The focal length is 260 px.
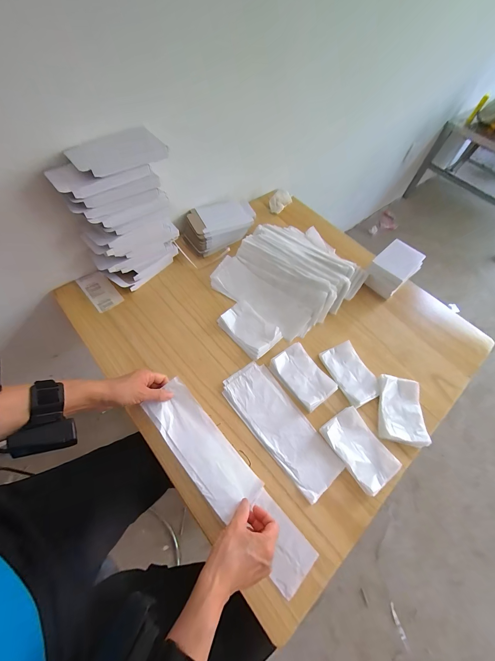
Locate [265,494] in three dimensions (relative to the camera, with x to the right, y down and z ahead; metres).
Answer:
(0.030, 0.275, 0.434)

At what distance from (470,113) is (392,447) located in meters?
1.798

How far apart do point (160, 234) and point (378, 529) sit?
1082 millimetres

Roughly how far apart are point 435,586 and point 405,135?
162.4 cm

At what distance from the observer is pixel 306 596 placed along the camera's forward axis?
1.218 ft

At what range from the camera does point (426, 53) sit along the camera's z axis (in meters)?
0.807

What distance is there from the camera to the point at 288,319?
59.6cm

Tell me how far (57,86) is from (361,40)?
71.9cm

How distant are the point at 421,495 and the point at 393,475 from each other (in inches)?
23.77

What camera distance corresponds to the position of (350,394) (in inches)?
20.42

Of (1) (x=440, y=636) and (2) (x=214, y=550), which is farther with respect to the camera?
(1) (x=440, y=636)

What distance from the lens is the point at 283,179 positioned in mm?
838

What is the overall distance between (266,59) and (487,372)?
1.363m

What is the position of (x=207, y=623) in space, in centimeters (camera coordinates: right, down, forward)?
(-4.2, 30.3, 26.7)

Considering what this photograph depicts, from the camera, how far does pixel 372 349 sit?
598 mm

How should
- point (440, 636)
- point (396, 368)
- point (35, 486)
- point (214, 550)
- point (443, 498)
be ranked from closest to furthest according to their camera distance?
1. point (214, 550)
2. point (35, 486)
3. point (396, 368)
4. point (440, 636)
5. point (443, 498)

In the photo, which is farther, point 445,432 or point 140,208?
point 445,432

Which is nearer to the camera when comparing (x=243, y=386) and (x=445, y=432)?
(x=243, y=386)

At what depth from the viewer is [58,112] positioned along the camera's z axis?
348mm

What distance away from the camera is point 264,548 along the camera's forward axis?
13.14 inches

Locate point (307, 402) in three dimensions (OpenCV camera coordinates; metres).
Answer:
(0.118, 0.140, 0.504)

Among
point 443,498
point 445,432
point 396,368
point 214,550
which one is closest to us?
point 214,550

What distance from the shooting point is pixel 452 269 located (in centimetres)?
153.3
